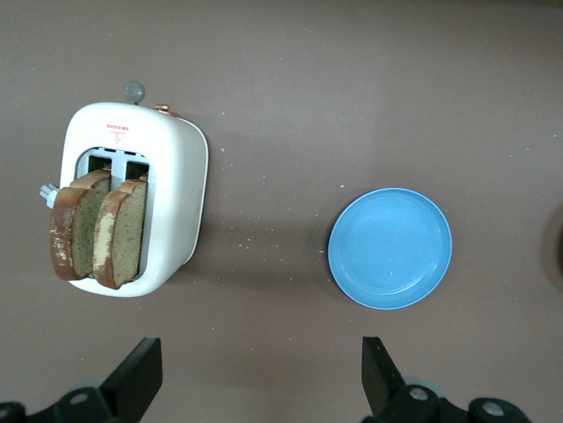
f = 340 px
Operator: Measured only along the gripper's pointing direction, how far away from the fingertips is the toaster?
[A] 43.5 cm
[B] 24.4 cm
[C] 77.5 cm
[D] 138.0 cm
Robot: B
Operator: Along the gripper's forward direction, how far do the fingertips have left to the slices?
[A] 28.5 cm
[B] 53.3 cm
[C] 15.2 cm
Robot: C
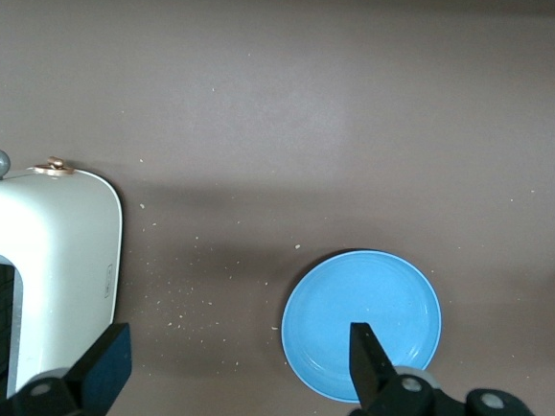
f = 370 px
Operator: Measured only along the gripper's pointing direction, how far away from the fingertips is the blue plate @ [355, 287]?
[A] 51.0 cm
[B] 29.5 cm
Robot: B
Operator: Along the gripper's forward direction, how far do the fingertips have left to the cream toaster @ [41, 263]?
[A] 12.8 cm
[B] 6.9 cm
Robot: A
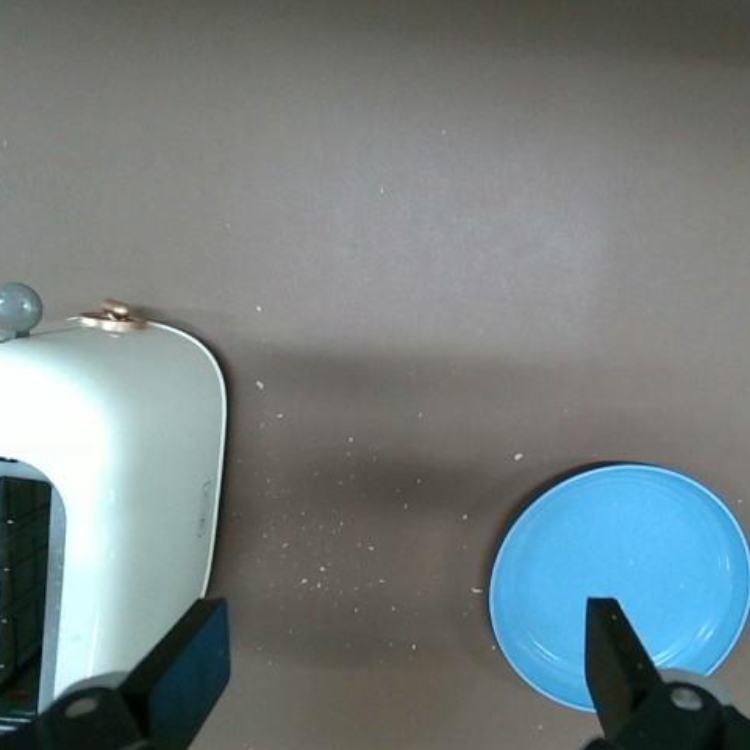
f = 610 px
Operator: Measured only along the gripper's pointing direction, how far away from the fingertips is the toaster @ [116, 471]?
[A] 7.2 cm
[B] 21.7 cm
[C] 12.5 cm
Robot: C
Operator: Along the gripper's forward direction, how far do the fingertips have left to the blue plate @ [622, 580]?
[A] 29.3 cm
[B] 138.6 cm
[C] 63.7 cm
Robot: A
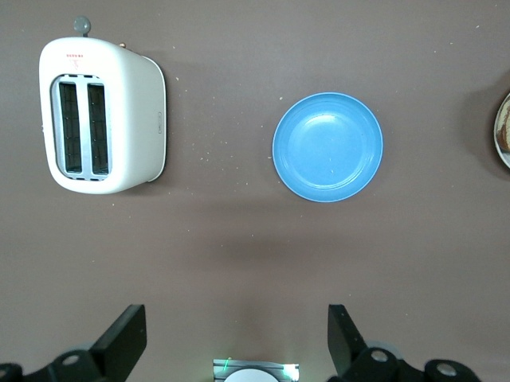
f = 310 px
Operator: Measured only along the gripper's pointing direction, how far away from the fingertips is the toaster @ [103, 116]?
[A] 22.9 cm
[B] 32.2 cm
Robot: B
